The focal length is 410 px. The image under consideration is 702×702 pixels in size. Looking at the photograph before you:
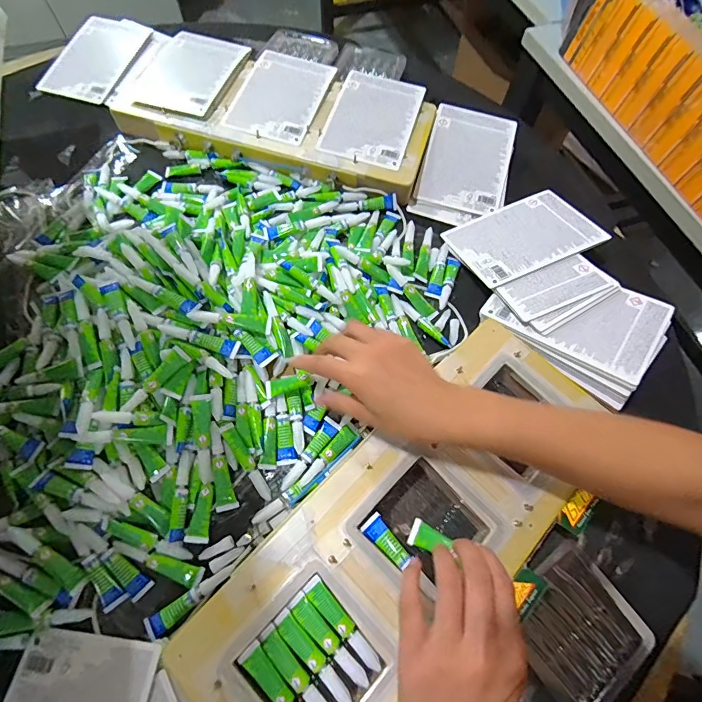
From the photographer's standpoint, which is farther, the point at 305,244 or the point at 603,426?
the point at 305,244

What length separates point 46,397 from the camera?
1.320 feet

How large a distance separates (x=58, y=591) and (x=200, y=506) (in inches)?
5.03

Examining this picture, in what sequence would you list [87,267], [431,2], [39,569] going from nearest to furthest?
[39,569] < [87,267] < [431,2]

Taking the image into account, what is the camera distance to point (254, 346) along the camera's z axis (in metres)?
0.425

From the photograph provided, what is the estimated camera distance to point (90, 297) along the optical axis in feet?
1.371

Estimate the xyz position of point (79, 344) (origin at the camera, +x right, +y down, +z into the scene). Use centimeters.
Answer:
(-27.1, -0.6, 40.8)

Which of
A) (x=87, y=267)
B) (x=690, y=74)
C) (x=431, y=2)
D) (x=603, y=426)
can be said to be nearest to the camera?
(x=603, y=426)

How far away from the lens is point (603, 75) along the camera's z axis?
2.096 ft

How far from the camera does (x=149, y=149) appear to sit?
22.47 inches

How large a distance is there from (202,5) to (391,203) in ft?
7.917

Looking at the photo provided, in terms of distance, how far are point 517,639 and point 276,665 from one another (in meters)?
0.185

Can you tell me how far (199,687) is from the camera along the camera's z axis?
304 millimetres

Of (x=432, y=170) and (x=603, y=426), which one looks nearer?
(x=603, y=426)

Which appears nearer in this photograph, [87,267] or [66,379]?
[66,379]

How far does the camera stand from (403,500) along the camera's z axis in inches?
15.81

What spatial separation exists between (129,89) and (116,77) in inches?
1.51

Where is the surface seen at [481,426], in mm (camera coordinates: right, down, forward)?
(106, 61, 331)

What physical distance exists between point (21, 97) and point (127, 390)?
53.5 centimetres

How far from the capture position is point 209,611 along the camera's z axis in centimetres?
32.4

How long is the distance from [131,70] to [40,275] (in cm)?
37.6

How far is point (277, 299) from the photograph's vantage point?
44.7cm

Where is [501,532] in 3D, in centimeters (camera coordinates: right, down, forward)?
(13.2, 16.0, 36.0)
